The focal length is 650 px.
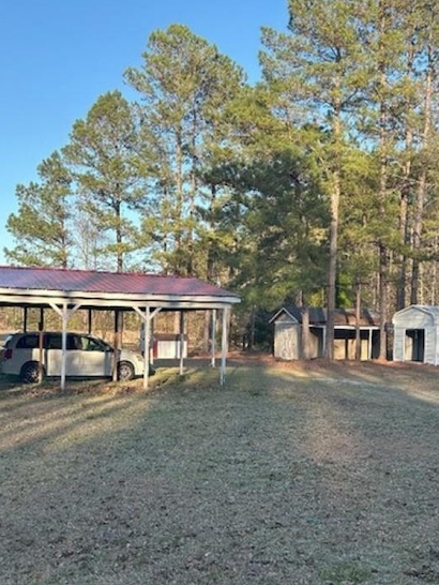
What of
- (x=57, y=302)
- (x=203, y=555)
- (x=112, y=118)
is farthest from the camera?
(x=112, y=118)

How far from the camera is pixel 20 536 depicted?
5.05 meters

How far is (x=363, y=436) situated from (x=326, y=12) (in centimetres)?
2057

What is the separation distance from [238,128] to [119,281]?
572 inches

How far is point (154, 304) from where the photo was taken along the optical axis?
16255 millimetres

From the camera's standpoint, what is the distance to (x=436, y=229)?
30076 mm

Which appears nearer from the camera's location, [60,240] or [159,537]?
[159,537]

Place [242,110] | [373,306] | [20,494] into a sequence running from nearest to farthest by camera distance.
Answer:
[20,494]
[242,110]
[373,306]

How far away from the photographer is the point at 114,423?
35.2 feet

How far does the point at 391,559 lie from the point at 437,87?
2855 cm

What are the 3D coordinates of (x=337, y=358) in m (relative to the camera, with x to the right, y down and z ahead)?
(5.86, 3.28, 32.37)

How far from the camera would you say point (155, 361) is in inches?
1060

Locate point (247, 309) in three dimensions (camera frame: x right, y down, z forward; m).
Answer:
(1.34, 0.80, 31.01)

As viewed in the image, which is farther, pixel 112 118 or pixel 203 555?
pixel 112 118

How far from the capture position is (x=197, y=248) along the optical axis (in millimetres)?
31308

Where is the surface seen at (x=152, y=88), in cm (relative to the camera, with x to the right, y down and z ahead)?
(-320, -973, 3180)

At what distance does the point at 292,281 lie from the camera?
27104 mm

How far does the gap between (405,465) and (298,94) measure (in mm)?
20847

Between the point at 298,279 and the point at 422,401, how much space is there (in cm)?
1261

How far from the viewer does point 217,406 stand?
515 inches

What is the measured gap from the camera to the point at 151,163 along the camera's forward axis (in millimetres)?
31553

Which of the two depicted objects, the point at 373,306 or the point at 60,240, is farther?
the point at 373,306

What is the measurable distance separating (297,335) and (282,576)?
26.8m
